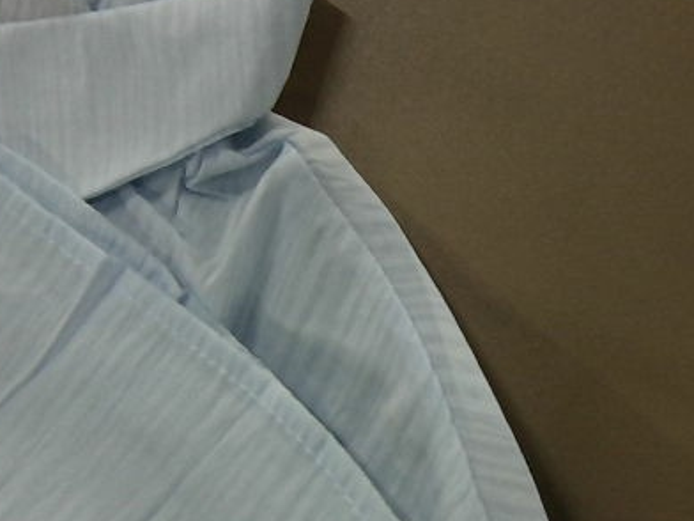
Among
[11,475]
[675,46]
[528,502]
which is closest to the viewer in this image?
[528,502]

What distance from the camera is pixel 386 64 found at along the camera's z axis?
22.0cm

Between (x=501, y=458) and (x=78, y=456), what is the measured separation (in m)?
0.111

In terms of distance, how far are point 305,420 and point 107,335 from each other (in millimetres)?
60

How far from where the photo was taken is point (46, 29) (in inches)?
9.93

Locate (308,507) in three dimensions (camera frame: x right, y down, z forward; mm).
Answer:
(-9, 59, 194)

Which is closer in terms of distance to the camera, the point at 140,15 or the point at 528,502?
the point at 528,502

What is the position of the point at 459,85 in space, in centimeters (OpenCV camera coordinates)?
(2.9, -4.6, 21.3)

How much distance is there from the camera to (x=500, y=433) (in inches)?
7.29

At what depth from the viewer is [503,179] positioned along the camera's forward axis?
205 millimetres

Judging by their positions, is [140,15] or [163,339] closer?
[163,339]

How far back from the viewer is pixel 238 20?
0.220 meters

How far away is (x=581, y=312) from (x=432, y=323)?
0.037 m

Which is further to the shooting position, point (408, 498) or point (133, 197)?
point (133, 197)

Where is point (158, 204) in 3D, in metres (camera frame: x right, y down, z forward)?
(-0.051, -0.015, 0.231)

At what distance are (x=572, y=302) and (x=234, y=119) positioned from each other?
0.098 m

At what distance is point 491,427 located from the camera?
18.6cm

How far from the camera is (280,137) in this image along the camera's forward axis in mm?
218

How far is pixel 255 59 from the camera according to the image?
217 millimetres

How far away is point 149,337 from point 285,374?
1.44 inches

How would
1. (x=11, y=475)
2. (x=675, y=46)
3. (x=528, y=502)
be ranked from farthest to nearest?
1. (x=11, y=475)
2. (x=675, y=46)
3. (x=528, y=502)

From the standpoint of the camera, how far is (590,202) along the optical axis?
0.197m

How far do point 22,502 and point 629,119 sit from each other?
185mm
